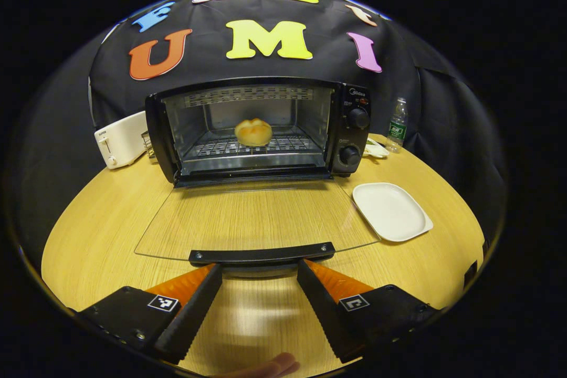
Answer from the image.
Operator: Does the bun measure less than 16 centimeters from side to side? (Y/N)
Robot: Y
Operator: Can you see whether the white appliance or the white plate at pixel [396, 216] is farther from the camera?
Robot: the white appliance
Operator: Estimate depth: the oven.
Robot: ~27.5 centimeters
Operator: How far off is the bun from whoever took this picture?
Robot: ~27.4 centimeters
